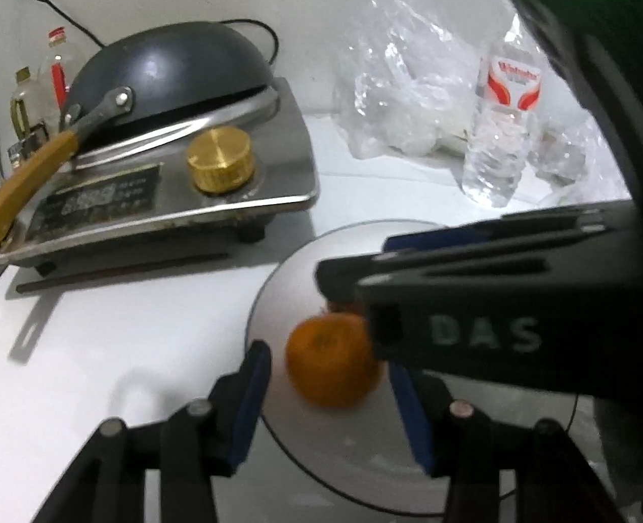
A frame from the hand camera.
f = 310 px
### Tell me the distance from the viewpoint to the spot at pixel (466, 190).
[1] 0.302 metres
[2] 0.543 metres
1

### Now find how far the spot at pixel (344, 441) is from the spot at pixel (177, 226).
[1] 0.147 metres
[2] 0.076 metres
1

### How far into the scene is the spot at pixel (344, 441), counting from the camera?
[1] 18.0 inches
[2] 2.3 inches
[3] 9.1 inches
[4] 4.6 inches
4

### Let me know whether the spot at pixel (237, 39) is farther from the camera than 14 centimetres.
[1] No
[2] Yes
2

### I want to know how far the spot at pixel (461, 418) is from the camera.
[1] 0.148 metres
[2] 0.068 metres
2

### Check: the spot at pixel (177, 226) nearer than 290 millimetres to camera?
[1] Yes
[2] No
1

